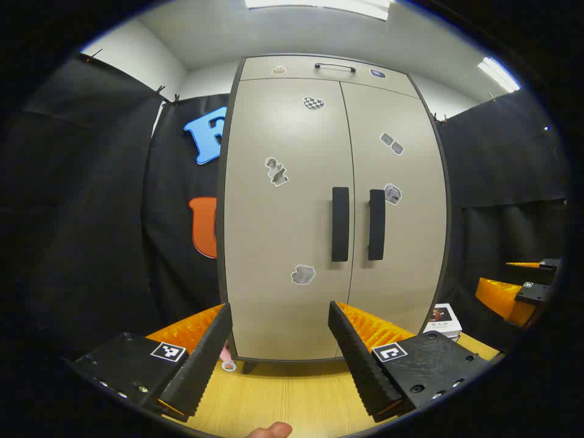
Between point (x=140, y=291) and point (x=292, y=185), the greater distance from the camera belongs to point (x=140, y=291).
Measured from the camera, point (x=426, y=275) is 38.3 cm away.
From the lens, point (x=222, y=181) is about 35.9 cm away.
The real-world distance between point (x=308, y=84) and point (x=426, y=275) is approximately 61.7 cm.
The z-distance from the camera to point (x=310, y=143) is 37.2 cm.
